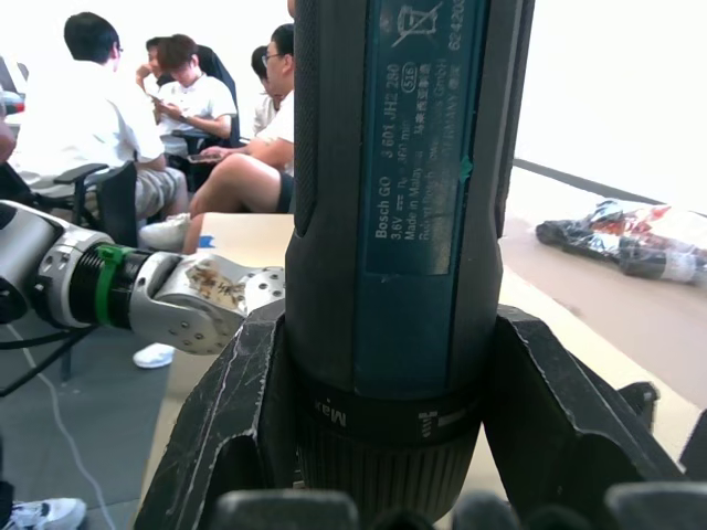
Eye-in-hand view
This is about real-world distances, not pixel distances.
[request] How far is the point at (525, 337) located from the point at (473, 311)?
[reply] roughly 0.01m
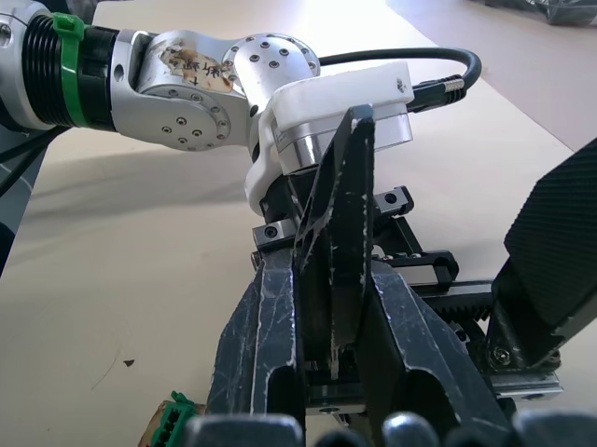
[request] How far is the point at (229, 128) located from the point at (360, 144)?
[reply] roughly 0.16m
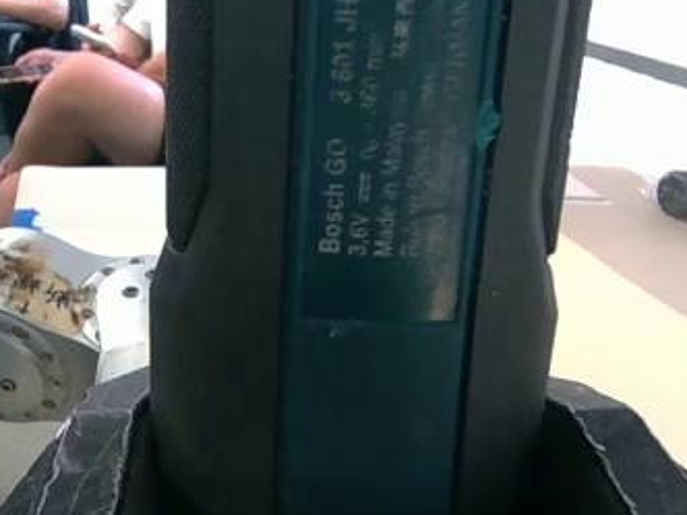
[request] How far is the point at (381, 425) located from the point at (383, 278)?
[reply] roughly 0.01m
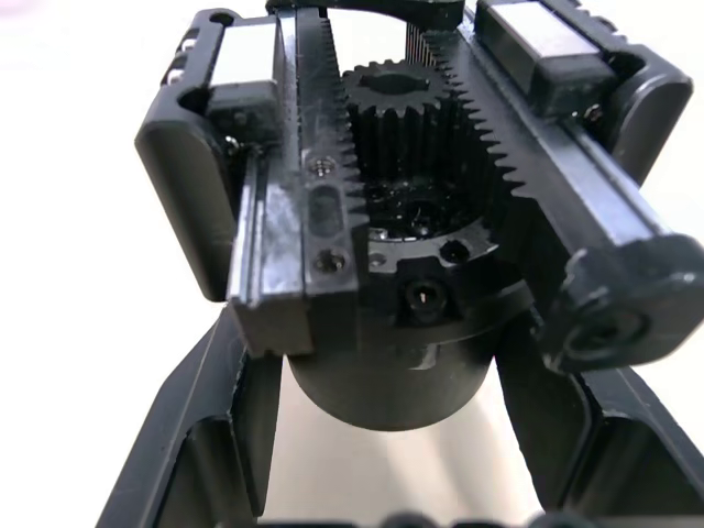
[request] How far is the point at (440, 485) located from the point at (516, 306)?
[reply] roughly 0.06m
